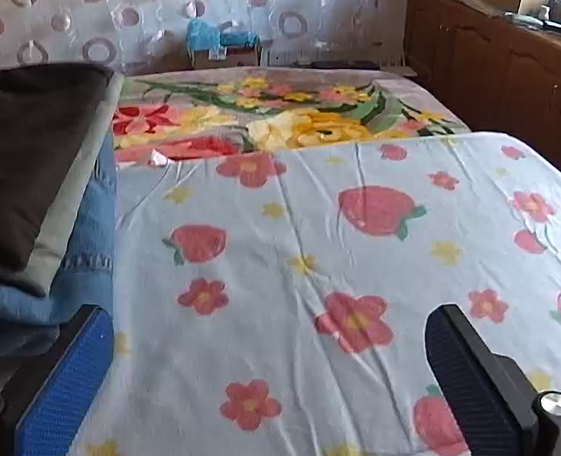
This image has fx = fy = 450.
is the spot at (20, 102) nearer to camera compared to the spot at (199, 37)

yes

What is the depth value of the spot at (395, 445)? (Unit: cm)

22.9 cm

Is there a flowered blanket in this image?

yes

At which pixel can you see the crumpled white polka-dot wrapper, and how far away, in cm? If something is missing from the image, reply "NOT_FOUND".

NOT_FOUND

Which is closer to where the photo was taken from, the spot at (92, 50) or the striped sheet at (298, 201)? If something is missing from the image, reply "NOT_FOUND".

NOT_FOUND

